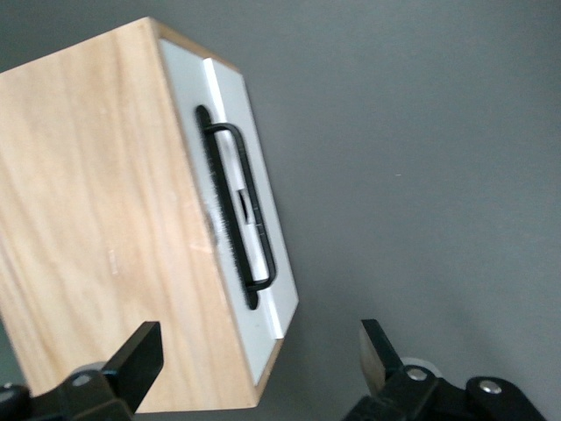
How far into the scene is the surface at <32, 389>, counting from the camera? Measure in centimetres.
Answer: Around 37.0 cm
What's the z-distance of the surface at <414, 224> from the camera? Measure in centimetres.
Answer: Around 45.0 cm
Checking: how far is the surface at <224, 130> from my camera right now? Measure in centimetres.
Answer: Around 31.5 cm
